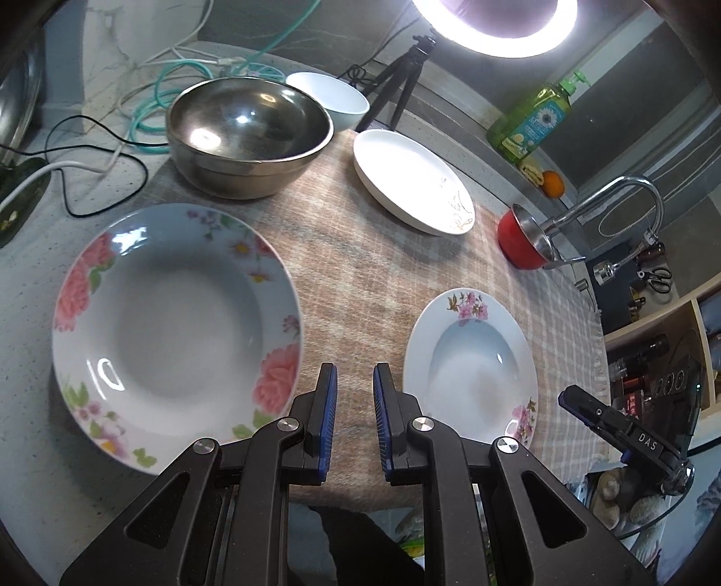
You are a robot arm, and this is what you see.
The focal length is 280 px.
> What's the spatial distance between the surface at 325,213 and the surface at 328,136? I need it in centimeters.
It comes to 7.7 cm.
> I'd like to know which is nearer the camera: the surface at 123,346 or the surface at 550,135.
Looks like the surface at 123,346.
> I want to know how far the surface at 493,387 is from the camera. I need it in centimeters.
The camera is 26.4 cm from the surface at 493,387.
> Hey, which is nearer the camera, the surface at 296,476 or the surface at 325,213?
The surface at 296,476 is closest.
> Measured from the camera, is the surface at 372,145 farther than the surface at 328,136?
Yes.
